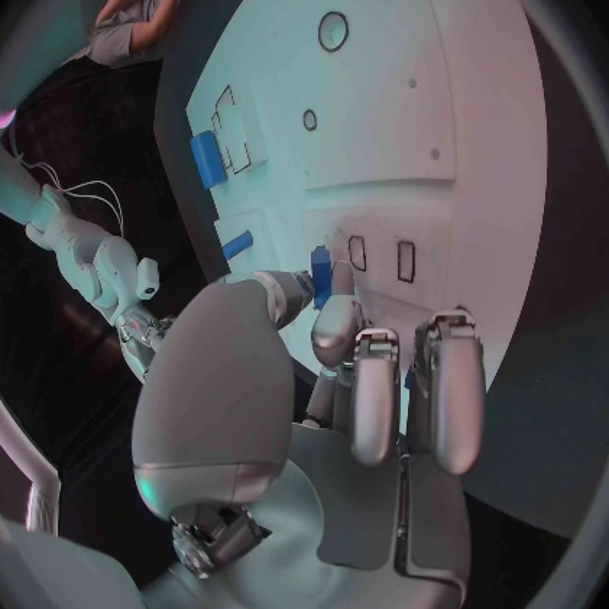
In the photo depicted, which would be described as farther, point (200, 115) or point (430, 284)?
point (200, 115)

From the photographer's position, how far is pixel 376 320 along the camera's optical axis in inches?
6.70

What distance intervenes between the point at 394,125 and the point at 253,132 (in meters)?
0.123

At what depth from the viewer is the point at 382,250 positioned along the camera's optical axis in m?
0.130

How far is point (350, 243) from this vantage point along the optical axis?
0.147 metres

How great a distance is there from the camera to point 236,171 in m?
0.174

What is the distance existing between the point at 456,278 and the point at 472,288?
12 millimetres

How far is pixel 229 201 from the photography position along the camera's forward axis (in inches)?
9.85

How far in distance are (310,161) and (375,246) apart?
0.069 meters

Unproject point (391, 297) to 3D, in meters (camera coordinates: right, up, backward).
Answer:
(0.066, 0.005, -0.141)

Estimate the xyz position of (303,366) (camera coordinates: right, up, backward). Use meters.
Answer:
(-0.002, -0.088, -0.343)

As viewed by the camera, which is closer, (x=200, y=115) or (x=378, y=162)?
(x=378, y=162)

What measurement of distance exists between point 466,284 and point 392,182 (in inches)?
2.73

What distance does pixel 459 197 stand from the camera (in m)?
0.084

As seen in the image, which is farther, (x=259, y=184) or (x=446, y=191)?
(x=259, y=184)

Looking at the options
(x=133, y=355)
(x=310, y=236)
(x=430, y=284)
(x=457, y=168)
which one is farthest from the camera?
(x=133, y=355)

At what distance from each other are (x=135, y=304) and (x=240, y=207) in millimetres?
222

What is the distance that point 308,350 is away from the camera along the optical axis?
30.2cm

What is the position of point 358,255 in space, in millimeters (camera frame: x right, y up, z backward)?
(41, 30, -147)

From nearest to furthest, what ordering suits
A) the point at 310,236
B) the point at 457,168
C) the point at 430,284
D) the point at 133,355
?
the point at 457,168
the point at 430,284
the point at 310,236
the point at 133,355

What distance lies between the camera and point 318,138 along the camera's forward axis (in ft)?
0.390

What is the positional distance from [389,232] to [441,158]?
5.0 centimetres

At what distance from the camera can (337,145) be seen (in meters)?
0.113
